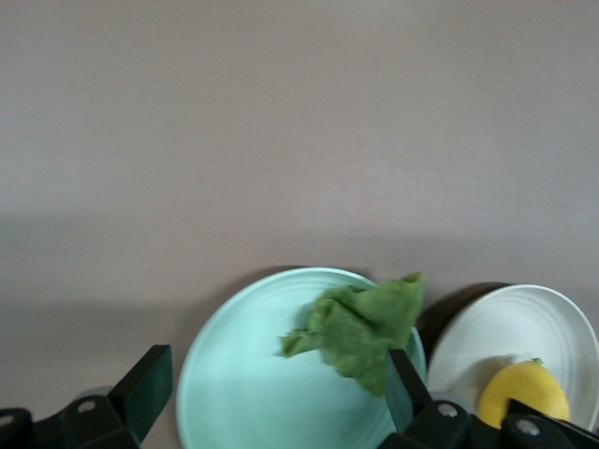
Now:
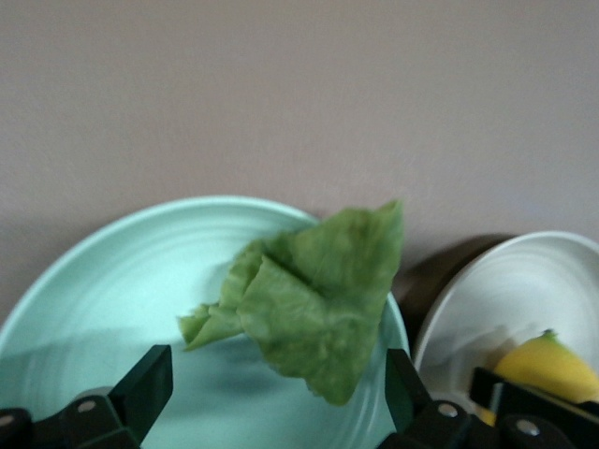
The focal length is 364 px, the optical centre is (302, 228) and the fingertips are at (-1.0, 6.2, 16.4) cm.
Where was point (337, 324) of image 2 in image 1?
[379, 345]
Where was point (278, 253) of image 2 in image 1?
[342, 298]
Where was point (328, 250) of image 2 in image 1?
[376, 301]
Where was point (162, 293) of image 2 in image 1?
[271, 322]
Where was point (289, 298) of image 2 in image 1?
[350, 328]
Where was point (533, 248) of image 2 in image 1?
[518, 294]
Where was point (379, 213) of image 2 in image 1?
[409, 282]
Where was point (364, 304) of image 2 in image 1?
[396, 333]
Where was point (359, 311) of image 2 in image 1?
[393, 337]
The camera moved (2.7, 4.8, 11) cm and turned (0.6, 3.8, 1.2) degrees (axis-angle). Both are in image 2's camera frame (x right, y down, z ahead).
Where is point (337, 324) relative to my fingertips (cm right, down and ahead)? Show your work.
Match in image 1: (379, 345)
Lens distortion: small, but the parallax is too slight for a reliable depth
Estimated depth ≈ 18.3 cm
Right of the camera = (x - centre x) × depth / focal length = (337 - 302) × 18.3 / 364 = 1.8 cm
Down from the camera = (y - centre y) × depth / focal length = (324 - 228) × 18.3 / 364 = 4.8 cm
Offset = (right, down, depth) - fingertips = (1.8, 4.8, 18.3) - (-1.0, 6.2, 16.4) = (2.8, -1.4, 1.9) cm
Between the fingers? no
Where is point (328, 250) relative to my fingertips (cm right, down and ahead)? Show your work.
Match in image 1: (376, 301)
Lens distortion: small
Without the rotation = (376, 301) rotated by (-0.6, -3.8, -1.2) degrees = (353, 303)
Shift in y = 303 - 250 = 53 px
Pixels from centre = 303 - 228 = 75 px
Depth = (focal length × move down - pixels from centre × move ahead) / shift = (364 × 4.8 - 75 × 11) / 53 = (1747.2 - 825) / 53 = 922.2 / 53 = 17.4 cm
Right of the camera = (x - centre x) × depth / focal length = (328 - 302) × 17.4 / 364 = 1.2 cm
Down from the camera = (y - centre y) × depth / focal length = (250 - 228) × 17.4 / 364 = 1.1 cm
Offset = (right, down, depth) - fingertips = (1.2, 1.1, 17.4) - (-1.0, 6.2, 16.4) = (2.2, -5.1, 1.0) cm
Between the fingers? no
